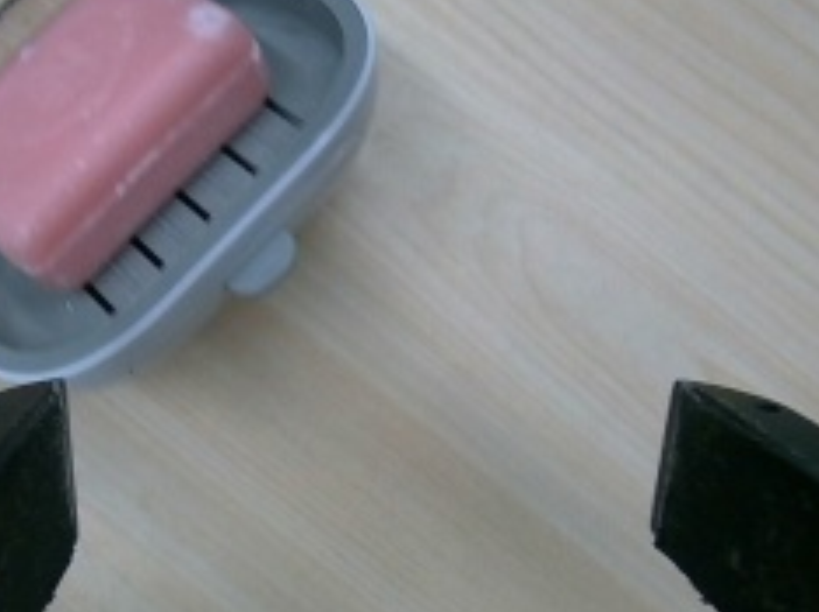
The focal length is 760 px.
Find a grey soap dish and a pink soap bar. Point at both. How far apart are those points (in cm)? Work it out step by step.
Grey soap dish: at (211, 250), depth ≈ 18.2 cm
Pink soap bar: at (127, 89), depth ≈ 17.1 cm
Gap in the image plane ≈ 3.9 cm
Depth gap = 18.2 - 17.1 = 1.1 cm
Distance = √(gap in the image plane² + depth gap²) = √(3.9² + 1.1²) = 4.1 cm
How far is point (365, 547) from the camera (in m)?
0.230
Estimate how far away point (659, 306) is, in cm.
23.6
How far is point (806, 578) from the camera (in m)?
0.073
